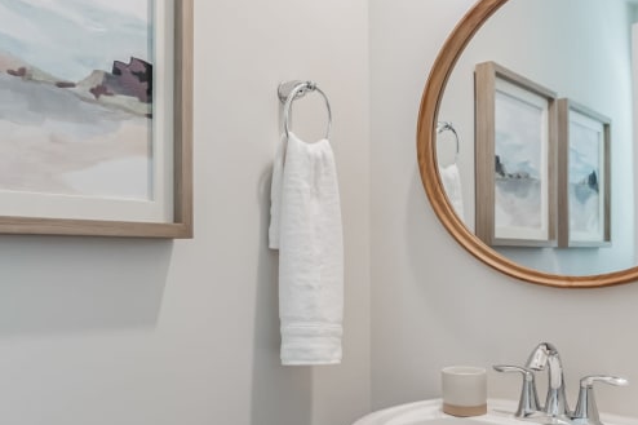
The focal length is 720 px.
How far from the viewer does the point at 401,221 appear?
1.69 metres

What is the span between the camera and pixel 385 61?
174 cm

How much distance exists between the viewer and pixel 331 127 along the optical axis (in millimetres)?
1633

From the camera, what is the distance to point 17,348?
102cm

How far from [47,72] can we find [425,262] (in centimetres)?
94

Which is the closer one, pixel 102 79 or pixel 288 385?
pixel 102 79

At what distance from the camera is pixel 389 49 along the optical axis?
174 centimetres

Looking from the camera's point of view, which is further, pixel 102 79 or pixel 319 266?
pixel 319 266

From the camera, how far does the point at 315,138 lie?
160 centimetres

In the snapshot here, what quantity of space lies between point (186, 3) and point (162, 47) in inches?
3.6

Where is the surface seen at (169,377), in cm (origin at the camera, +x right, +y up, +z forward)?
(-27, -30, 125)

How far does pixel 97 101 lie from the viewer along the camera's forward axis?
113 cm

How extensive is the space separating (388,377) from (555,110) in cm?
69

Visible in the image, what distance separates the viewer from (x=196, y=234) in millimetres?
1318

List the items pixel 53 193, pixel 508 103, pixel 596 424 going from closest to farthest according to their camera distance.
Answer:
1. pixel 53 193
2. pixel 596 424
3. pixel 508 103

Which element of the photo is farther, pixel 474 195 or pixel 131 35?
pixel 474 195

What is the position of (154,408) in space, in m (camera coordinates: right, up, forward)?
(-0.29, -0.34, 1.21)

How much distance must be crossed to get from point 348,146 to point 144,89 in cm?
61

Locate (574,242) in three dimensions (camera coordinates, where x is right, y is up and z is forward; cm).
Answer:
(50, -6, 149)

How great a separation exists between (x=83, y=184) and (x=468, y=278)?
87 cm

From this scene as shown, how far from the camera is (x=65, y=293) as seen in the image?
42.7 inches

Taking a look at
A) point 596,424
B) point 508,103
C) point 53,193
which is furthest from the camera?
point 508,103

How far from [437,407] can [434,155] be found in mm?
544
